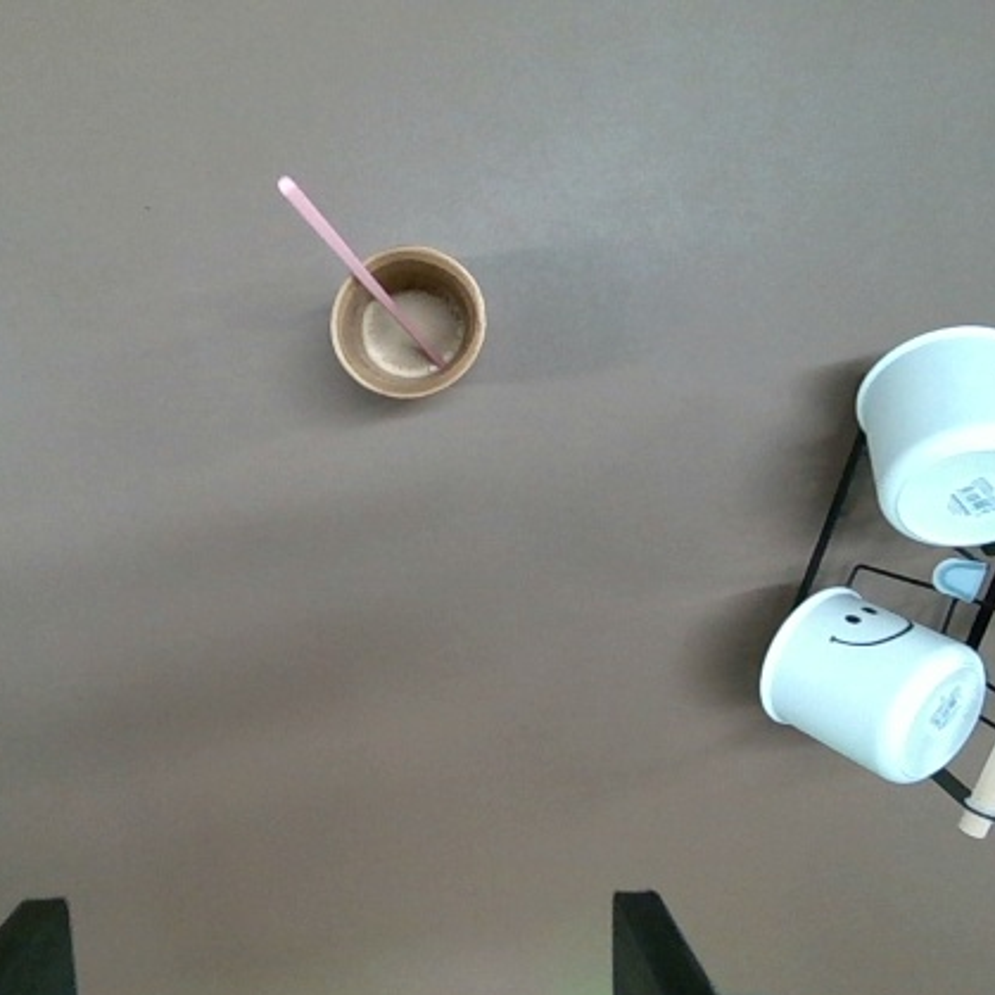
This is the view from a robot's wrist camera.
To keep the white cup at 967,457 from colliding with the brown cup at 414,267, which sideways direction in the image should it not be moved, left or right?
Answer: Left
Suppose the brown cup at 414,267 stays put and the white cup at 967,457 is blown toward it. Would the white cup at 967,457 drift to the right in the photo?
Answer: No
